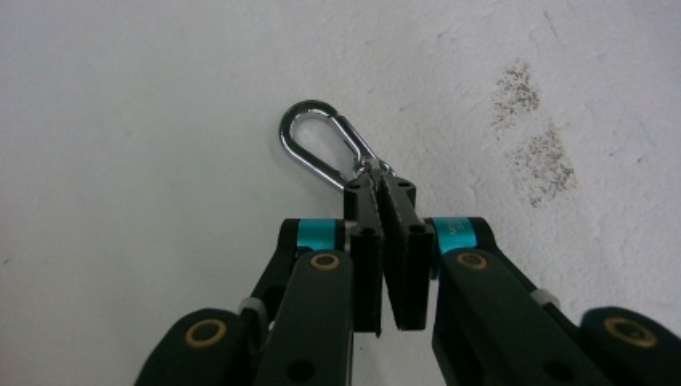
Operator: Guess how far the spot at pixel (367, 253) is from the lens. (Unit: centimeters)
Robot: Approximately 8.0 cm
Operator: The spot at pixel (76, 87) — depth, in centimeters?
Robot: Approximately 13.2 cm
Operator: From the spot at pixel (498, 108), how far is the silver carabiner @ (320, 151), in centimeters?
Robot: Approximately 7.0 cm
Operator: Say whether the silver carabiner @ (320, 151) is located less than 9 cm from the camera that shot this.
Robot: No
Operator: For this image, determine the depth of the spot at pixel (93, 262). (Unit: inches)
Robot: Approximately 4.9 in
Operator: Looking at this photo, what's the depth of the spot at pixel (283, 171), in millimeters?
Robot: Approximately 129 mm
